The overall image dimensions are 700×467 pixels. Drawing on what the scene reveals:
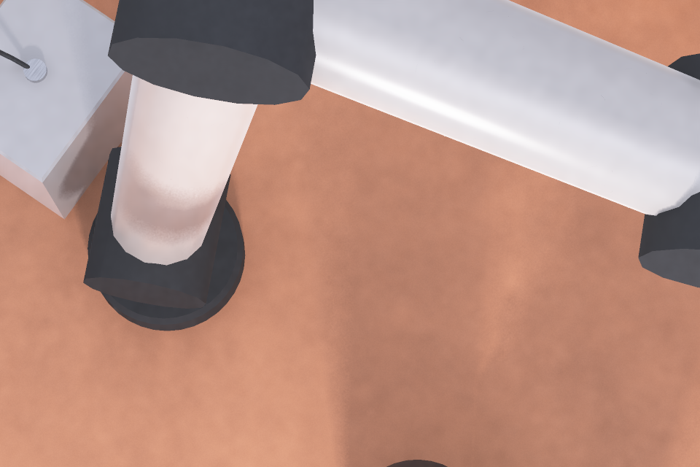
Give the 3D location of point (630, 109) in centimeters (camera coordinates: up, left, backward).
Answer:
(5.5, -12.4, -94.2)

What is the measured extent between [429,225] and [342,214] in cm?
6.6

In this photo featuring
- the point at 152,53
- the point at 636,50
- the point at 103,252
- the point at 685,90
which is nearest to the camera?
the point at 152,53

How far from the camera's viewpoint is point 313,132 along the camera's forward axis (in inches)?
63.34

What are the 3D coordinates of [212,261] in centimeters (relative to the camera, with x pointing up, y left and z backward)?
(-2.0, 9.6, -148.4)

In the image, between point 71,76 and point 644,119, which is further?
point 71,76

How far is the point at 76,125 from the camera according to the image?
4.872 ft

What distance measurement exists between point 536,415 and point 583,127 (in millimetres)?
653

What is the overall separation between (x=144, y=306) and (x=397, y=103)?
25.65 inches

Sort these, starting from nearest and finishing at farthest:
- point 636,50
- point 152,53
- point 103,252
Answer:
point 152,53 < point 103,252 < point 636,50

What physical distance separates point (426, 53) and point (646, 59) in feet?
0.385

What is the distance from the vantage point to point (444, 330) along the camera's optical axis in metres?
1.577

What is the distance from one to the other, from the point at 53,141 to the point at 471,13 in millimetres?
620

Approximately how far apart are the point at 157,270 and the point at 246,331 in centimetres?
15.1

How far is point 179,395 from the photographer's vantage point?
1567 millimetres

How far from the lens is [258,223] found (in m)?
1.594

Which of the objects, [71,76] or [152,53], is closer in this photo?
[152,53]

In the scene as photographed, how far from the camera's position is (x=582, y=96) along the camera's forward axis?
934mm

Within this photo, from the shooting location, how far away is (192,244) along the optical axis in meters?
1.398

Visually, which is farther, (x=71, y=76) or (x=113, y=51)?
(x=71, y=76)

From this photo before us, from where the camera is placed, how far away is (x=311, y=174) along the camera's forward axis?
1.602m

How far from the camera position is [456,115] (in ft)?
3.045

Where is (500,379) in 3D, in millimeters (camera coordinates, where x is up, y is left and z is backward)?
(-108, -111, -1569)
